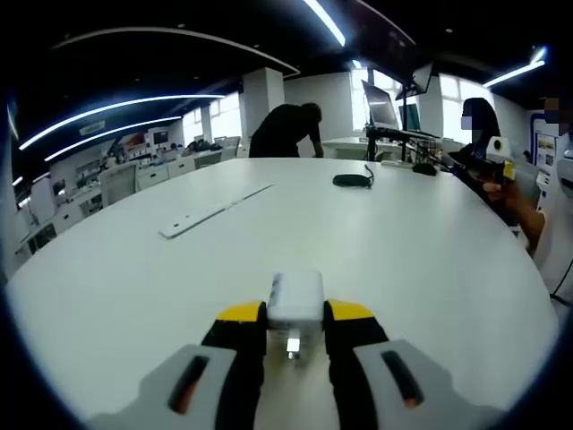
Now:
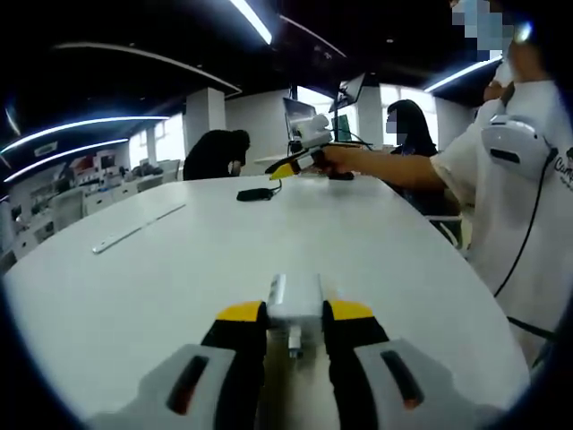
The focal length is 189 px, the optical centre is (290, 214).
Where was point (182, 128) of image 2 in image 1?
[238, 107]
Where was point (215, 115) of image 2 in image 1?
[274, 94]
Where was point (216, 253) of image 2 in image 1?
[349, 250]
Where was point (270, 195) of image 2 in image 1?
[369, 183]
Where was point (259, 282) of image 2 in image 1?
[414, 289]
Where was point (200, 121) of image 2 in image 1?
[259, 100]
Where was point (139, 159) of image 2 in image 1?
[193, 136]
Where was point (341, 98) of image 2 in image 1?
[410, 87]
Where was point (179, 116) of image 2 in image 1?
[235, 95]
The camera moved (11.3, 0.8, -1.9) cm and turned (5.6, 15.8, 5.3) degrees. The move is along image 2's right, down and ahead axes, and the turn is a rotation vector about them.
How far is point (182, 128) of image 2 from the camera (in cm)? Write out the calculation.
Same point in image 1: (238, 107)
Lens distortion: too large to triangulate
Depth ≈ 477.5 cm
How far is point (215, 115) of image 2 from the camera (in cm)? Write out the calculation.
Same point in image 1: (274, 94)
Lens distortion: too large to triangulate
Depth ≈ 384.4 cm
